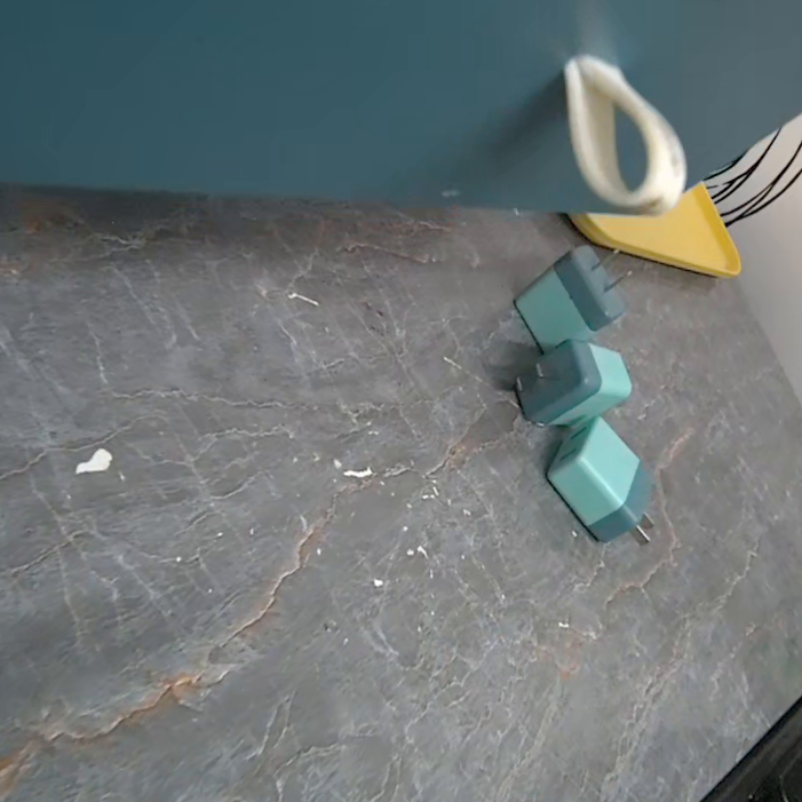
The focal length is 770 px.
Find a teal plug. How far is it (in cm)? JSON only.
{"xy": [603, 482], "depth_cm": 36.9}
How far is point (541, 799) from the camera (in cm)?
29.1
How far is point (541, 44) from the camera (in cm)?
10.6
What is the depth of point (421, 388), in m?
0.345
